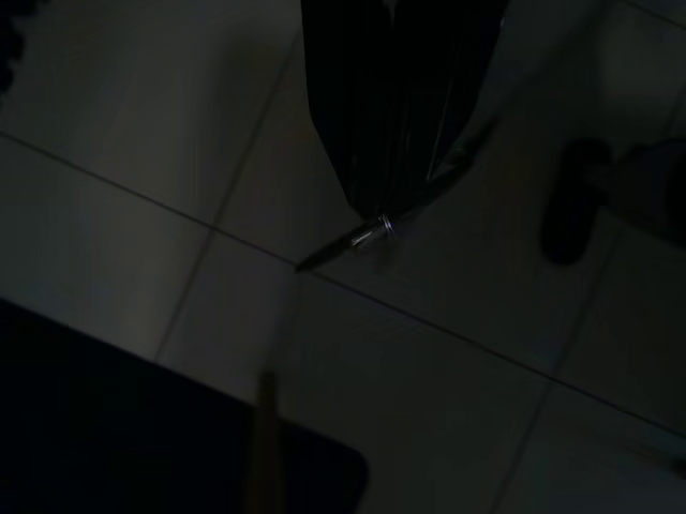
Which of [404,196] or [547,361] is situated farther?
[547,361]

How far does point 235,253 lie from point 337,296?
17.2cm

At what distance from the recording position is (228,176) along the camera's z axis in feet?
2.119

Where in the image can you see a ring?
(364, 237)

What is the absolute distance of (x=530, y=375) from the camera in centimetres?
66.7

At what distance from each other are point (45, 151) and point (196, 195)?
0.829 ft

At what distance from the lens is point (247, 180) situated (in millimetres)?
647

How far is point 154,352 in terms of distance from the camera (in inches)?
26.28

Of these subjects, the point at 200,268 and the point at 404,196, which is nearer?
the point at 404,196

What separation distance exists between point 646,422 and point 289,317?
59.1 cm

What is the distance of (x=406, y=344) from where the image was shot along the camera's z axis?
2.189ft

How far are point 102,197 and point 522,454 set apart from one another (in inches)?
30.69

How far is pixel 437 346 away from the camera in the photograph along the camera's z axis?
2.187ft

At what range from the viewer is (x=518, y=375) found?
2.190 ft

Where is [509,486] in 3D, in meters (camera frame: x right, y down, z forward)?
(0.269, 0.361, 0.683)

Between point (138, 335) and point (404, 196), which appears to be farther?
point (138, 335)

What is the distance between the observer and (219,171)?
0.646 meters

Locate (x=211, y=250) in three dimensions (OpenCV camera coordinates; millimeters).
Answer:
(-205, -22, 660)
